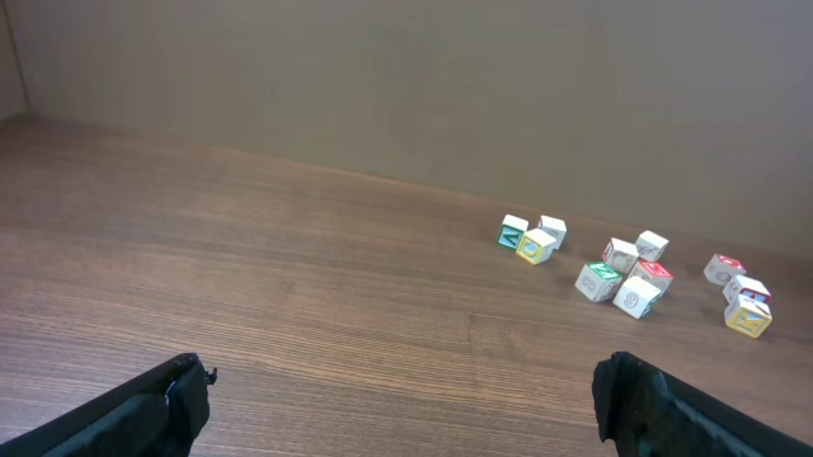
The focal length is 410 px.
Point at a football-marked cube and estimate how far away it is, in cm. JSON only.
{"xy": [724, 267], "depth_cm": 52.5}
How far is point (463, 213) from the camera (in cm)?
57.1
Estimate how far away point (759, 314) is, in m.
0.435
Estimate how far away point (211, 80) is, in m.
0.568
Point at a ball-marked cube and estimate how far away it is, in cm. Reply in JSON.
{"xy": [535, 249], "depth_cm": 48.7}
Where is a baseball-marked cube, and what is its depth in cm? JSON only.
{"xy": [637, 297], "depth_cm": 42.9}
